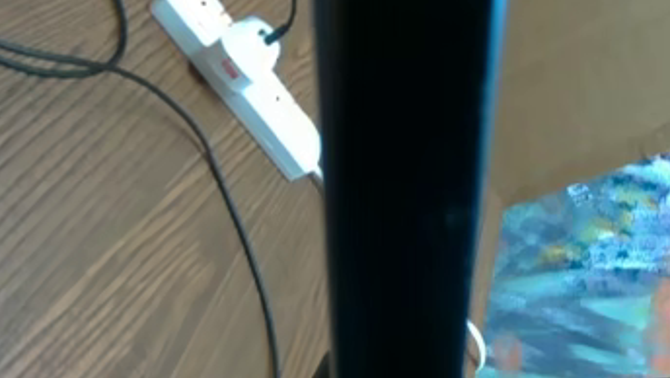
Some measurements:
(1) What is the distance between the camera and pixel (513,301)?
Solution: 45.8 inches.
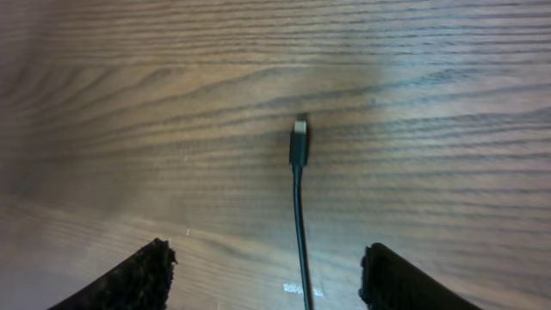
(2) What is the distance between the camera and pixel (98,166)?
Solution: 9.1 inches.
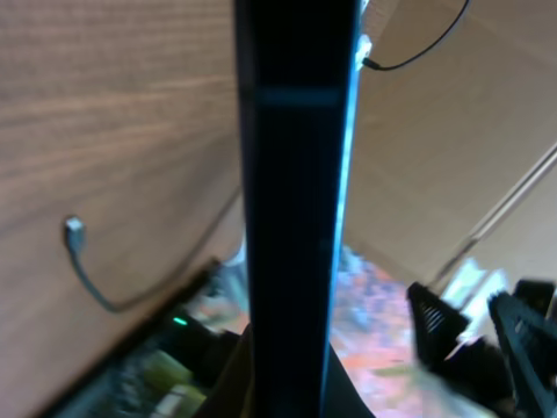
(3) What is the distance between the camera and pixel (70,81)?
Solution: 7.6 inches.
